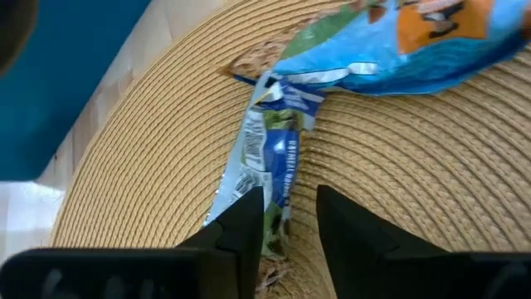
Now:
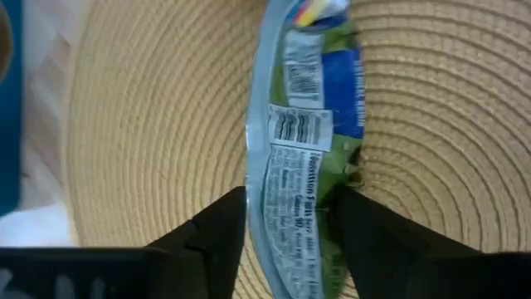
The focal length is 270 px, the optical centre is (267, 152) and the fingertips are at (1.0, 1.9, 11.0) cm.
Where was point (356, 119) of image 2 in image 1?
[283, 189]
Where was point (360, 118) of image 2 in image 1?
[285, 189]
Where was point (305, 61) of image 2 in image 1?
[255, 131]
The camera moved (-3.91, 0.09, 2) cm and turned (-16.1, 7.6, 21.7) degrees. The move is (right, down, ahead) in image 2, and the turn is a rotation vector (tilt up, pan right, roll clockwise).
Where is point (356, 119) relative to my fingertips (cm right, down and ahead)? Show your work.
In image 1: (283, 189)
Lens distortion: small
Corrected for the turn = (283, 189) rotated by (16.1, -7.6, -21.7) degrees = (246, 113)
Parallax in x = 246 - 356 = -110 px
Pixels from centre = 246 - 267 = -21 px
Depth = (focal length × move right - pixels from centre × move ahead) / parallax = (270 × (-3.91) - (-21) × 2) / (-110) = (-1055.7 - (-42)) / (-110) = -1013.7 / (-110) = 9.2 cm
Right of the camera = (x - centre x) × depth / focal length = (356 - 267) × 9.2 / 270 = 3.0 cm
Down from the camera = (y - centre y) × depth / focal length = (119 - 152) × 9.2 / 270 = -1.1 cm
Offset = (right, down, depth) - fingertips = (3.0, -1.1, 9.2) - (1.0, 1.9, 11.0) = (2.0, -3.0, -1.8) cm
Between the fingers? no
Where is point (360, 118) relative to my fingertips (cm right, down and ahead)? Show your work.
In image 1: (285, 189)
Lens distortion: small
Corrected for the turn = (285, 189) rotated by (16.1, -7.6, -21.7) degrees = (248, 112)
Parallax in x = 248 - 360 = -112 px
Pixels from centre = 248 - 267 = -19 px
Depth = (focal length × move right - pixels from centre × move ahead) / parallax = (270 × (-3.91) - (-19) × 2) / (-112) = (-1055.7 - (-38)) / (-112) = -1017.7 / (-112) = 9.1 cm
Right of the camera = (x - centre x) × depth / focal length = (360 - 267) × 9.1 / 270 = 3.1 cm
Down from the camera = (y - centre y) × depth / focal length = (118 - 152) × 9.1 / 270 = -1.1 cm
Offset = (right, down, depth) - fingertips = (3.1, -1.1, 9.1) - (1.0, 1.9, 11.0) = (2.1, -3.0, -1.9) cm
Between the fingers? no
